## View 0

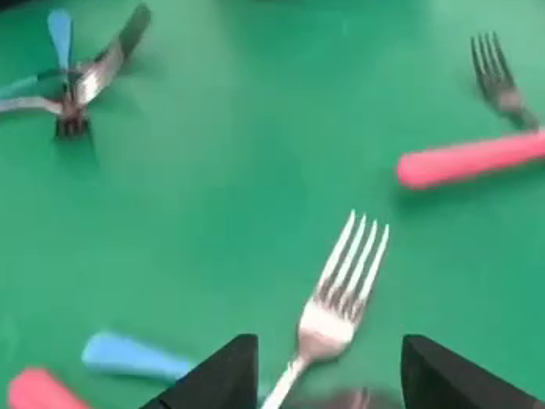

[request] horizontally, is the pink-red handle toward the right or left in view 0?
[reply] right
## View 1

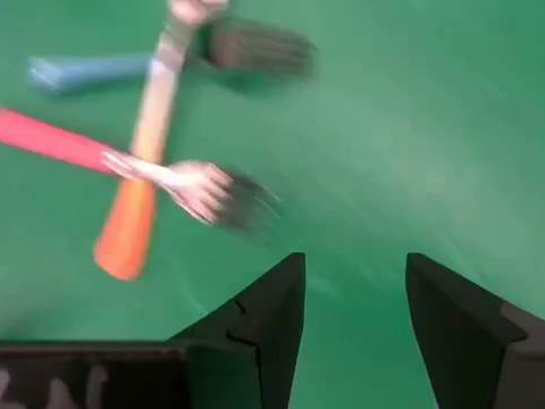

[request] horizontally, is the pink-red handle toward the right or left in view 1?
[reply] left
